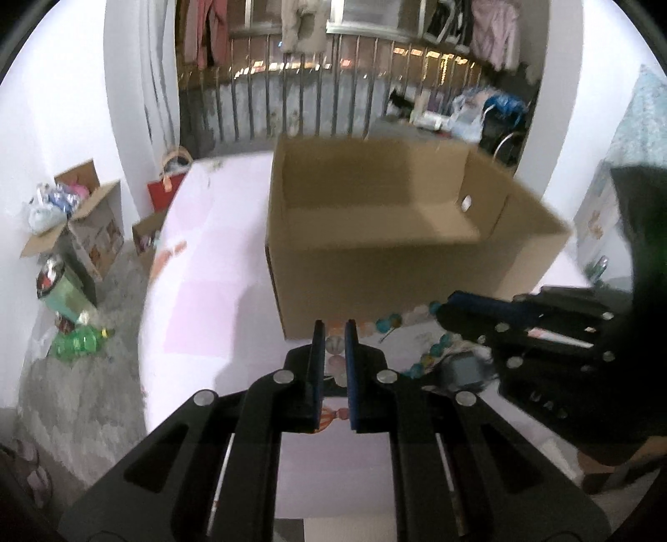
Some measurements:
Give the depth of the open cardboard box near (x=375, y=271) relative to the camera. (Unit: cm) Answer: 16.8
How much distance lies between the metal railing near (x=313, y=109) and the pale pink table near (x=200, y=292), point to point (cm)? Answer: 222.8
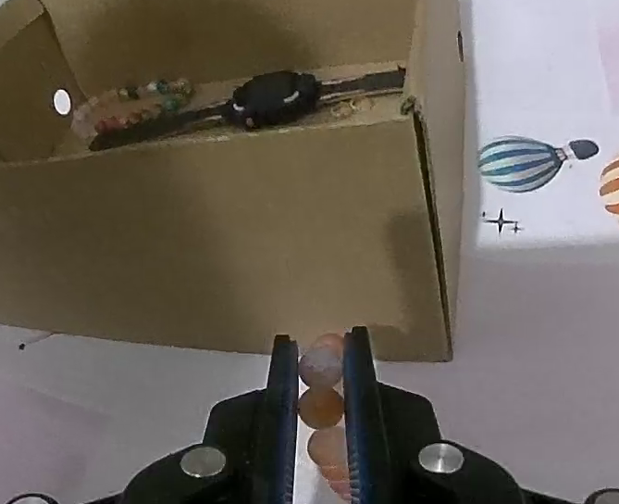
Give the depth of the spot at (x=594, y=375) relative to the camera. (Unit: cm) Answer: 18.4
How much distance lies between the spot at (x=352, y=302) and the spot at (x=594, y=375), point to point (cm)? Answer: 9.3
